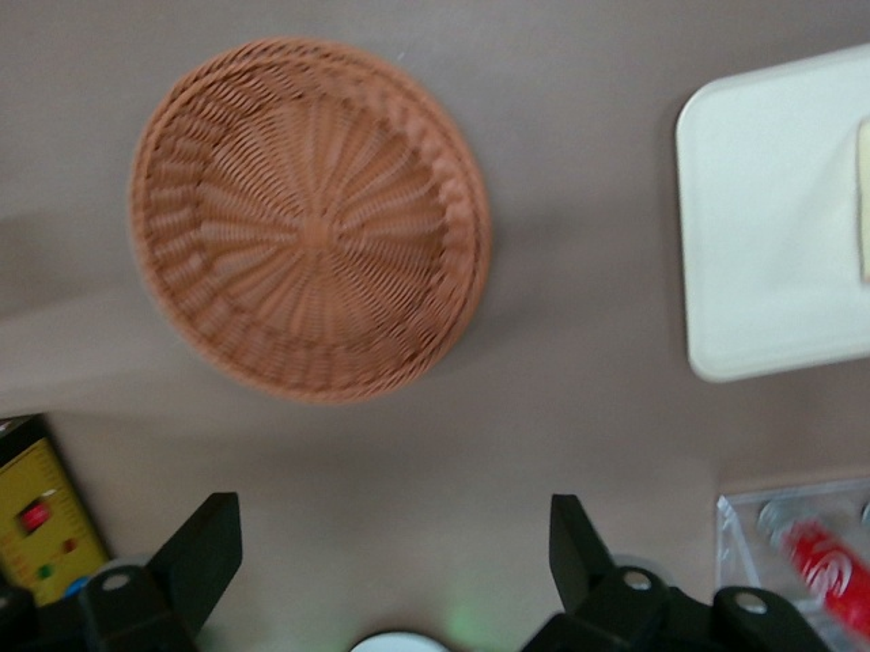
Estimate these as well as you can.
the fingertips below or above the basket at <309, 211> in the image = below
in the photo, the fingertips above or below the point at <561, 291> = below
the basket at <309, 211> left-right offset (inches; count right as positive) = -4.0
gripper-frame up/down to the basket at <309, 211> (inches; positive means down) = -4.3
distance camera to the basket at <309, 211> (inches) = 18.3
